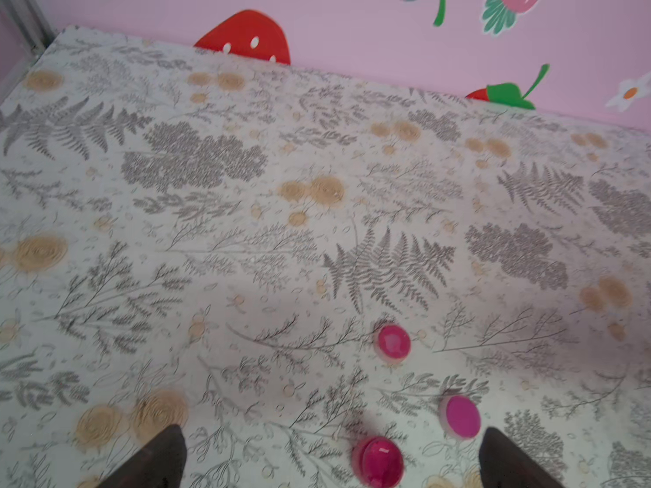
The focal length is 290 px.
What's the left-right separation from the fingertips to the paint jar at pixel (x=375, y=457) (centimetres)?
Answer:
That's 2.4 cm to the right.
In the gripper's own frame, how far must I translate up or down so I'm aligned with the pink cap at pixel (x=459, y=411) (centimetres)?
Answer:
The gripper should go 11.8 cm down.
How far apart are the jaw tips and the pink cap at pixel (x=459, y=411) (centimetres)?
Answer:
Estimated at 18.6 cm.
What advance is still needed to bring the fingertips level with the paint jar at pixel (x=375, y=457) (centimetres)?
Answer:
6.4 cm or so.
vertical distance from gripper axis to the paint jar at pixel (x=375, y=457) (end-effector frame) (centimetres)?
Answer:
Go 11.1 cm down.
